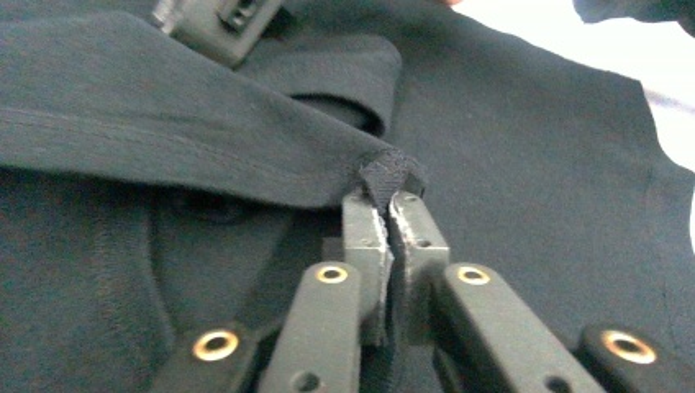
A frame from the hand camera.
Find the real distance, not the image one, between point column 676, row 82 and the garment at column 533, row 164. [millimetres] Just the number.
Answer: 174
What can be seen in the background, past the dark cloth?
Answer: A bright, whitish surface is visible at the upper right.
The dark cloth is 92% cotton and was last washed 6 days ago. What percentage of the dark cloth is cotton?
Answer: 92%
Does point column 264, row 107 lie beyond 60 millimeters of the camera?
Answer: yes
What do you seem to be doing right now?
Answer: You seem to be handling a dark piece of clothing, gripping it by its edge.
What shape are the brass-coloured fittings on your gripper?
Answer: Round, like rings
